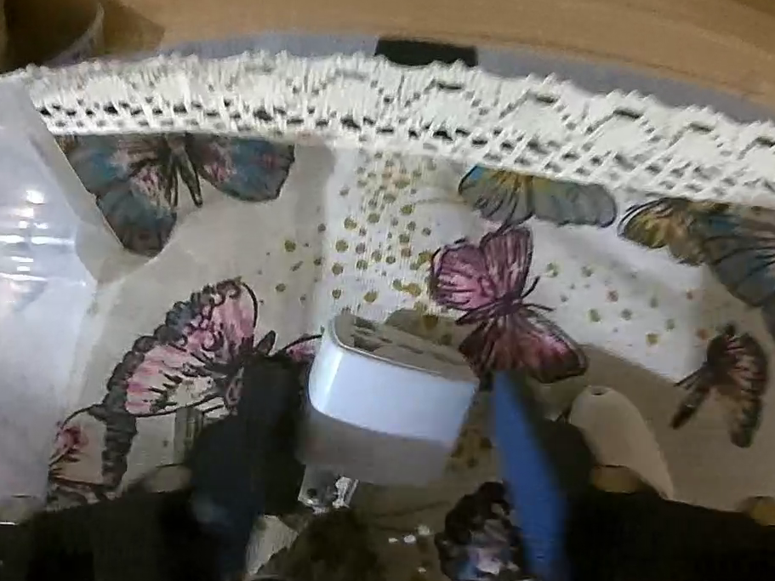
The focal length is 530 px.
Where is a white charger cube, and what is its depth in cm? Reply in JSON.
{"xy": [389, 396], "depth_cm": 10.6}
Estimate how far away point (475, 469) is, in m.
0.131
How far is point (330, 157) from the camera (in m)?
0.180
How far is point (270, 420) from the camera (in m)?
0.095
